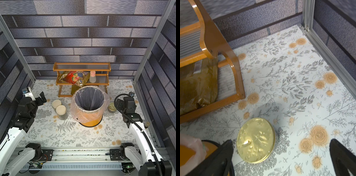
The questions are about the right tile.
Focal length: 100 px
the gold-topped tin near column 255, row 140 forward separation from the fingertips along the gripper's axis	7.9 centimetres
